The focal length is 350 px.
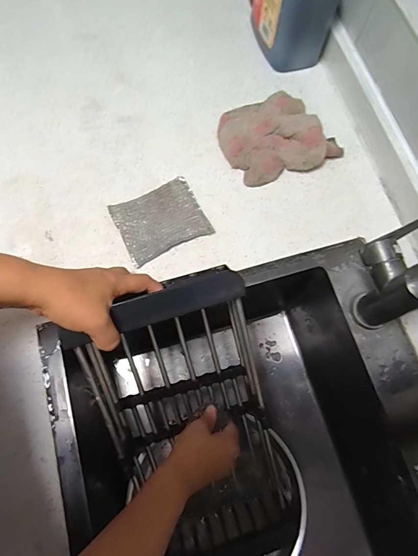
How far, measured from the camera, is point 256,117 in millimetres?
507

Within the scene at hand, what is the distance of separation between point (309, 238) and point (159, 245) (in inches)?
7.90

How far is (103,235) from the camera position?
459mm

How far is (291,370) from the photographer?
625 mm

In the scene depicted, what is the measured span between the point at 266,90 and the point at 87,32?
0.963 ft

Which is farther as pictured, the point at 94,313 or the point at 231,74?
the point at 231,74

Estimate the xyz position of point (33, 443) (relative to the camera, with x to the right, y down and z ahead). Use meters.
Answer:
(-0.194, 0.184, 0.390)

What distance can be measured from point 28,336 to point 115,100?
1.156ft

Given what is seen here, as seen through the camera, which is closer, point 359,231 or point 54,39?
point 359,231

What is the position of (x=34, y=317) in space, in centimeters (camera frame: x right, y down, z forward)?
(-21.2, 4.8, 42.8)

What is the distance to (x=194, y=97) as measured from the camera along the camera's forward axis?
0.524m

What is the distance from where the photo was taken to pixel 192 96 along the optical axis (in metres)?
0.525

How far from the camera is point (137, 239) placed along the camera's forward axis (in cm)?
45.0

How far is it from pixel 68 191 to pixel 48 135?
95 mm

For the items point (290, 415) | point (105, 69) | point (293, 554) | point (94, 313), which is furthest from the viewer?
point (290, 415)

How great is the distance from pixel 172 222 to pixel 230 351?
29.0 cm

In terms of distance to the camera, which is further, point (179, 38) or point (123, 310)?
point (179, 38)

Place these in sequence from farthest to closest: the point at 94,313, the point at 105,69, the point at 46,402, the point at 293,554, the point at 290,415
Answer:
1. the point at 290,415
2. the point at 105,69
3. the point at 293,554
4. the point at 46,402
5. the point at 94,313

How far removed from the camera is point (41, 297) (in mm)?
303

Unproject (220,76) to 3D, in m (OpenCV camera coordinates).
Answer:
(0.017, -0.311, 0.543)

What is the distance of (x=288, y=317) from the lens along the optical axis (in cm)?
64.6

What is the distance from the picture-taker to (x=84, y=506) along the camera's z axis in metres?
0.374

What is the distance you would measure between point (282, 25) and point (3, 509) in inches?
26.97
